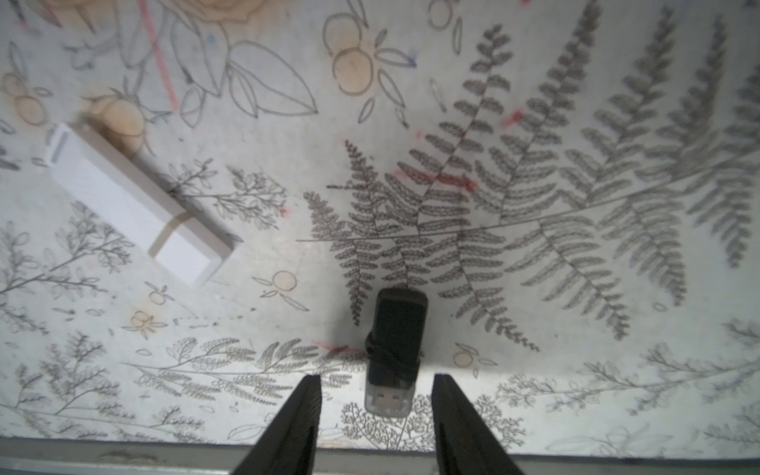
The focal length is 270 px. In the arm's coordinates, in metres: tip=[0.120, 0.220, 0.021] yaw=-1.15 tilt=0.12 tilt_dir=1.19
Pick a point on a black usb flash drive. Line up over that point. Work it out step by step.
Black usb flash drive: at (396, 329)
Going straight down, the gripper lands at: (379, 376)
Gap right in the picture: about 0.005 m
Gap up in the picture: about 0.019 m
Picture right, in the arm's axes = (cos(yaw), sin(yaw)) = (cos(-1.15), sin(-1.15)) = (0.408, -0.913)
Picture up, in the arm's axes = (-sin(yaw), cos(yaw)) = (0.913, 0.408)
Move = gap right * picture right + gap up * picture up = 0.005 * (0.408, -0.913) + 0.019 * (0.913, 0.408) = (0.019, 0.003) m
Goal = tip + move = (0.120, 0.220) + (0.019, 0.003) = (0.139, 0.223) m
Length of the move = sqrt(0.019^2 + 0.003^2) = 0.019 m
Lined up to begin with (within 0.02 m)? 0.019 < 0.02, so yes
